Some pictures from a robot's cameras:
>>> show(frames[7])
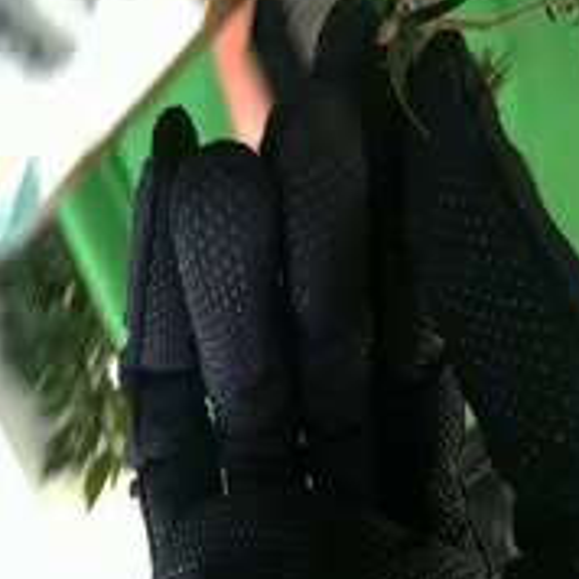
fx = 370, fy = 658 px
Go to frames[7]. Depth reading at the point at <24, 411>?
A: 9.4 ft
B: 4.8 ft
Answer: A: 9.4 ft
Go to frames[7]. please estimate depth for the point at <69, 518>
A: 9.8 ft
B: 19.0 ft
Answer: A: 9.8 ft
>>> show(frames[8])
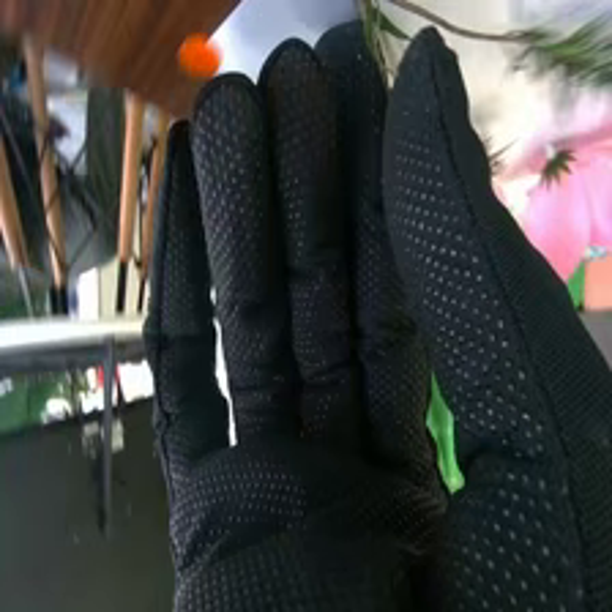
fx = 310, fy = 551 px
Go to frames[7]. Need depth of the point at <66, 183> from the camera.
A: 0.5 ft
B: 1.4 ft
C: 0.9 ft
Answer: B: 1.4 ft
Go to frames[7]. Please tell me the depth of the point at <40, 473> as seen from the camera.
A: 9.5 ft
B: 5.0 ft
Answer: A: 9.5 ft
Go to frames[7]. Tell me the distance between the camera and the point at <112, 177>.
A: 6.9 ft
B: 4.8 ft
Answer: B: 4.8 ft
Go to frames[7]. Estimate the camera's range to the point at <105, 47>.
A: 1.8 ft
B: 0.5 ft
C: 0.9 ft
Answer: C: 0.9 ft
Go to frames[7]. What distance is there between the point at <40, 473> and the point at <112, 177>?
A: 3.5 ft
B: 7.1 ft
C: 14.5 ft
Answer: B: 7.1 ft
